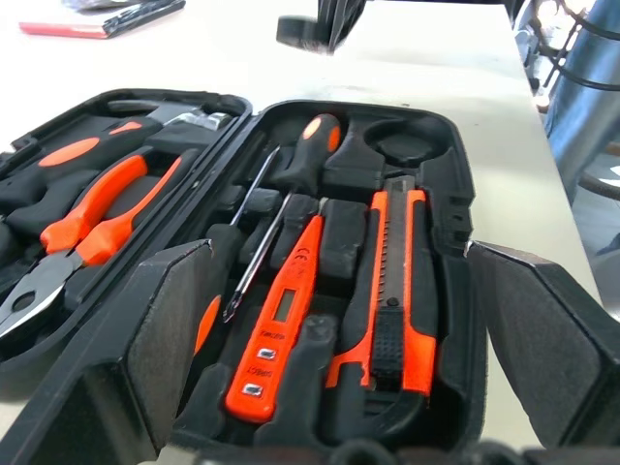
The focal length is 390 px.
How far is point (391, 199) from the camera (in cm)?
21.7
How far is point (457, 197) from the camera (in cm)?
20.1
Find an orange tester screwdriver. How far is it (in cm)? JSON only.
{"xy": [250, 397], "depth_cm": 12.9}
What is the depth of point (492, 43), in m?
0.442
